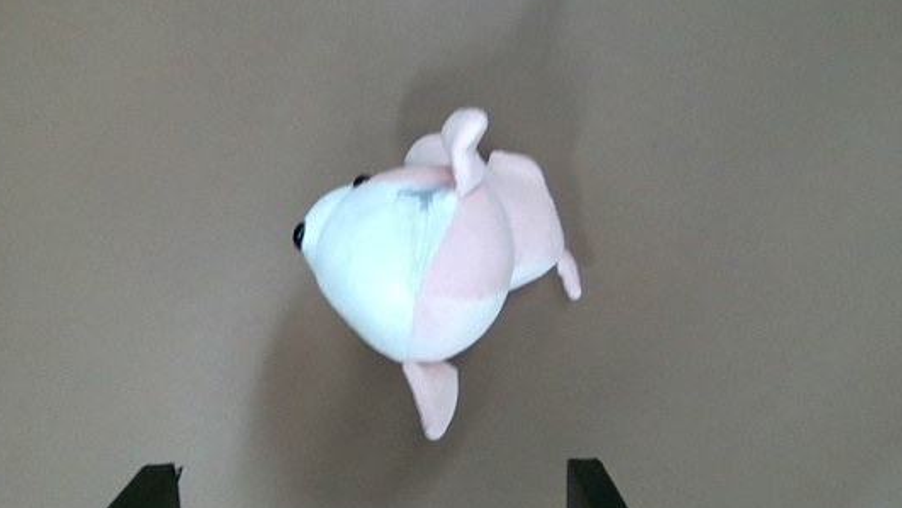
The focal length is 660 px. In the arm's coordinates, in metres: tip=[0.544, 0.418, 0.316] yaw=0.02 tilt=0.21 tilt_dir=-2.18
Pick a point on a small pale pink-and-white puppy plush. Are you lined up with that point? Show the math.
Small pale pink-and-white puppy plush: pixel (418, 247)
Going straight down, the gripper lands at: (430, 269)
Error right in the picture ~ -0.006 m
Error up in the picture ~ 0.009 m
Picture right, in the arm's axes = (cos(yaw), sin(yaw)) = (cos(0.02), sin(0.02)) = (1.000, 0.020)
Picture up, in the arm's axes = (-sin(yaw), cos(yaw)) = (-0.020, 1.000)
Move = error right * picture right + error up * picture up = -0.006 * (1.000, 0.020) + 0.009 * (-0.020, 1.000) = (-0.006, 0.009) m
Target = tip + move = (0.544, 0.418) + (-0.006, 0.009) = (0.538, 0.427) m
Length of the move = sqrt((-0.006)**2 + 0.009**2) = 0.011 m
Lined up (within 0.02 m)? 0.011 < 0.02, so yes
